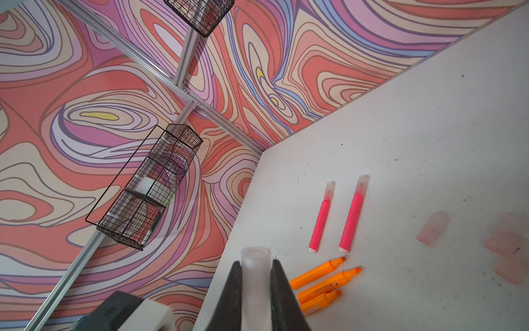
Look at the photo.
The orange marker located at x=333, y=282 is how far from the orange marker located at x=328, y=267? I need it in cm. approx. 2.3 centimetres
